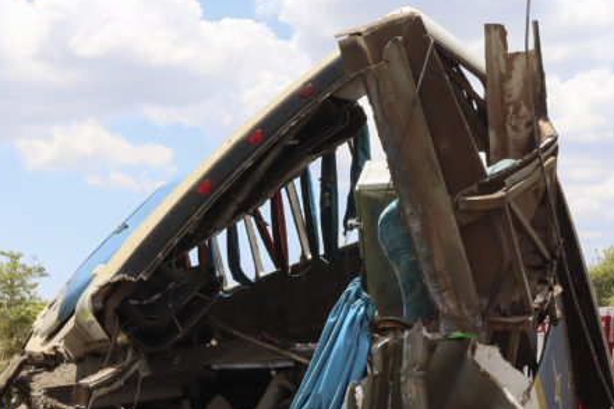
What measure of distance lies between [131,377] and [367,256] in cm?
158

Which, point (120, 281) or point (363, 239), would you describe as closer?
point (363, 239)

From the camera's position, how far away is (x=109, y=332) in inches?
175

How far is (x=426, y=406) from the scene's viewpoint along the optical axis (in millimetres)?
3034

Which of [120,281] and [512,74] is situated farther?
[120,281]

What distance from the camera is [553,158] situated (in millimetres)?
3285

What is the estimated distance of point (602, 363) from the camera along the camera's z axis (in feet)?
13.3

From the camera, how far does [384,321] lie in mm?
3245

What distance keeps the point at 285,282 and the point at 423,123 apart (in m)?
3.58

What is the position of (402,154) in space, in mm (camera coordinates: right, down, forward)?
(310, -160, 3198)

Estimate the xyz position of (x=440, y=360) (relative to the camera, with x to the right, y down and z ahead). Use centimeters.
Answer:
(43, 51, 309)

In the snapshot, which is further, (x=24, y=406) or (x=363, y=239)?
(x=24, y=406)

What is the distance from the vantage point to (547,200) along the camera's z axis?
3.33 m

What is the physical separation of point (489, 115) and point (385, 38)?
44 centimetres

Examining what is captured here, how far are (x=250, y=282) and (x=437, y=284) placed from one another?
3625 mm

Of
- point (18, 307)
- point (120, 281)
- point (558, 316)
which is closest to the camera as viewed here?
point (558, 316)

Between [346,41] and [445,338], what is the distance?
105 cm

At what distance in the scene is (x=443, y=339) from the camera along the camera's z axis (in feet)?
10.2

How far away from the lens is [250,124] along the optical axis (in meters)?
4.40

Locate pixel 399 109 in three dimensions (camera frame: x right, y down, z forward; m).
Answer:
(0.30, -0.31, 3.22)

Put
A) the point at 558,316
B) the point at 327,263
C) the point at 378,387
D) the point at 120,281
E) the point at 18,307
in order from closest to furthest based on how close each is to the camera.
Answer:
the point at 378,387 < the point at 558,316 < the point at 120,281 < the point at 327,263 < the point at 18,307

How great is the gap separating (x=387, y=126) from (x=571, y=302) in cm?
126

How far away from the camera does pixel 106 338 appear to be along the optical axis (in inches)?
173
